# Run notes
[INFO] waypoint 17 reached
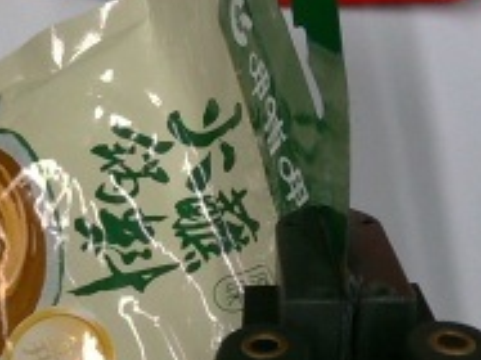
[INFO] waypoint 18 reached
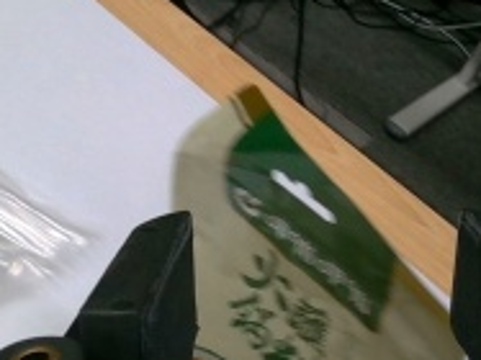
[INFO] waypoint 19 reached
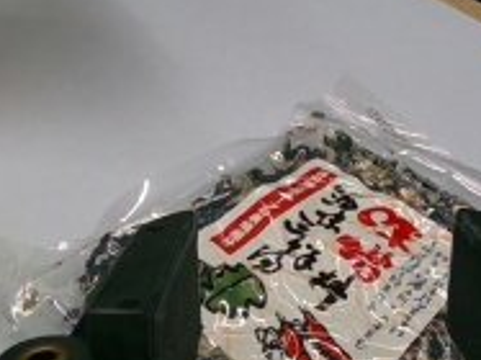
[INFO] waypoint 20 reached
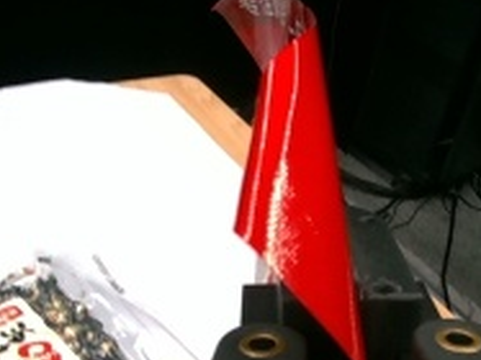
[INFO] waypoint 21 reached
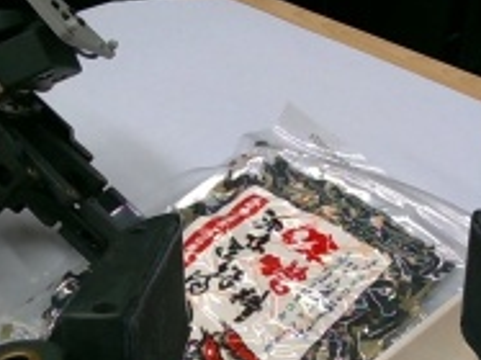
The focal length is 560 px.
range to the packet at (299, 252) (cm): 30
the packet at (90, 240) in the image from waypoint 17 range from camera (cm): 15
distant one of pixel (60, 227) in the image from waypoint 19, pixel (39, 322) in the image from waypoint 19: pixel (60, 227) in the image from waypoint 19
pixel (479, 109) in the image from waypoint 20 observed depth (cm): 160
